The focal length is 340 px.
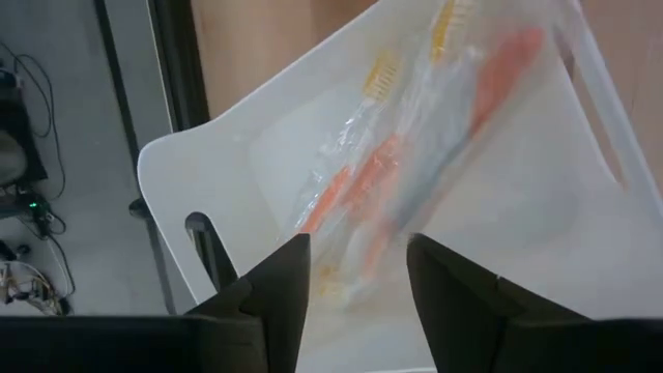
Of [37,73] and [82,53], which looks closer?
[82,53]

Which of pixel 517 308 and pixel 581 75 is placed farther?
pixel 581 75

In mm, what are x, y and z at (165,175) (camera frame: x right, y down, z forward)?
(-91, -8, 180)

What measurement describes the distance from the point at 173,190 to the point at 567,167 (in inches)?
7.90

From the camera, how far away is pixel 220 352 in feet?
0.121

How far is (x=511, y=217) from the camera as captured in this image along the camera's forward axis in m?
0.173

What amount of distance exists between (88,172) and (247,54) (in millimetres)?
2178

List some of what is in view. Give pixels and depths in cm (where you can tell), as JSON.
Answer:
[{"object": "white bin", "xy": [497, 249], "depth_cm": 18.1}, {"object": "orange toothbrush", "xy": [365, 192]}]

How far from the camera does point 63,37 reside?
1.706 meters

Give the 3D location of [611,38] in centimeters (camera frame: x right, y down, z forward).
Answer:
(11.8, -6.4, 14.0)

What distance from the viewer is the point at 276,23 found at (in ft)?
0.676

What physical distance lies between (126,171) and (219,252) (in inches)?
74.06

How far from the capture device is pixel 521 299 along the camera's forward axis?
2.52 inches

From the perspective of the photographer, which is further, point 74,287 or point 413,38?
point 74,287

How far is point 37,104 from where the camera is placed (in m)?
1.966

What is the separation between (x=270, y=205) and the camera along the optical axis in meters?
0.205

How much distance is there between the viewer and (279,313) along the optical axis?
0.206 feet

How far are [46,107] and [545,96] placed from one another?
2554 millimetres
